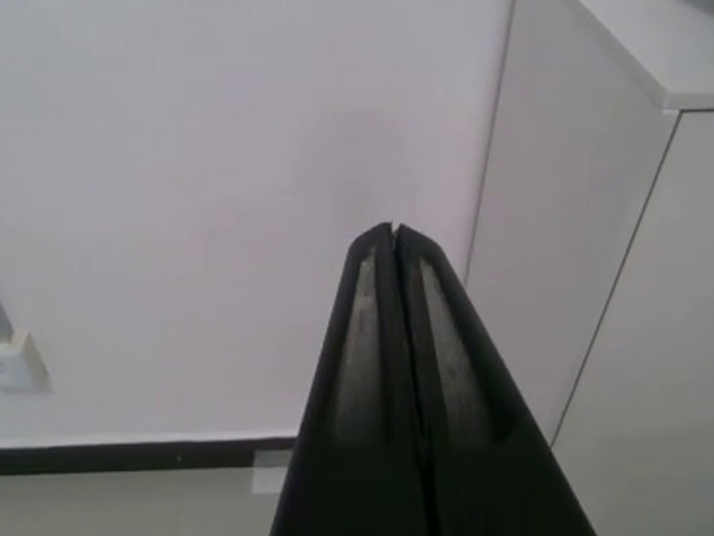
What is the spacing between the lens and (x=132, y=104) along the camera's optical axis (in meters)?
0.61

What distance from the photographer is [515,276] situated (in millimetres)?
598

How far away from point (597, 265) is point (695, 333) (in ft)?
0.31

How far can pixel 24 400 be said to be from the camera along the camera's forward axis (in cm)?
87.3

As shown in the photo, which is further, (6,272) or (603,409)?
(6,272)

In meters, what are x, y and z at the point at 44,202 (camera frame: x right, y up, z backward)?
(-0.338, 0.071, -0.674)

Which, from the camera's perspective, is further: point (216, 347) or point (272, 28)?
point (216, 347)

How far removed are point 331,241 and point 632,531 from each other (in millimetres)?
458

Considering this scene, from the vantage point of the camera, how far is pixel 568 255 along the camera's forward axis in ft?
1.57

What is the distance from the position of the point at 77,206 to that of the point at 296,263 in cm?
25.1

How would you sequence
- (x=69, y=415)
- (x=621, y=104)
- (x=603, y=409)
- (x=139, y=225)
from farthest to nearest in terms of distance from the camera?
(x=69, y=415) > (x=139, y=225) > (x=603, y=409) > (x=621, y=104)

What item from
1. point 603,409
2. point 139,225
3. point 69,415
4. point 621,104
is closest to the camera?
point 621,104

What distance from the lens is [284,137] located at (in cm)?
65.2

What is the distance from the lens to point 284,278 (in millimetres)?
771

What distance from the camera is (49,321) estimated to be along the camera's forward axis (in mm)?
783

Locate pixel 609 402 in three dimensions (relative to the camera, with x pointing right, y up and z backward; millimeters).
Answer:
(196, -105, -499)

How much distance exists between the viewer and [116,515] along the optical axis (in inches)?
37.13

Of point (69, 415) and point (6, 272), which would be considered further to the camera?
point (69, 415)

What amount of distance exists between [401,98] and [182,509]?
69.7 cm

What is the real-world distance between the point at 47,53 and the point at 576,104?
0.46 m

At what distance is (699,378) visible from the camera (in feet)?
1.62

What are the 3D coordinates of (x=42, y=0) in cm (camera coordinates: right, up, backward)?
(-27.7, 23.5, -54.9)

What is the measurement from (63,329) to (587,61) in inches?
26.62
